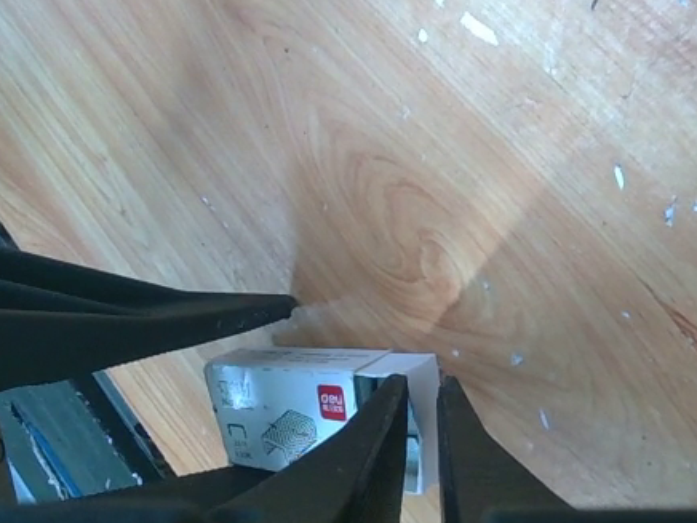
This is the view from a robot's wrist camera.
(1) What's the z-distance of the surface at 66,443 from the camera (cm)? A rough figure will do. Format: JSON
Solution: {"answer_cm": 34}
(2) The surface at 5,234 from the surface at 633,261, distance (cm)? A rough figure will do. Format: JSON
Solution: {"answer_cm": 29}
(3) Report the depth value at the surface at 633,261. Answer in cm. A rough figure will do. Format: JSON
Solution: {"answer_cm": 12}
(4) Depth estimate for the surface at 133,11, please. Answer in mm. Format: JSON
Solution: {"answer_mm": 205}
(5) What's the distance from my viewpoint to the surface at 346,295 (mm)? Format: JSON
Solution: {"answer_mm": 174}
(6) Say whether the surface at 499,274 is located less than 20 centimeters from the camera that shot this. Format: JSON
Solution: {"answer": true}
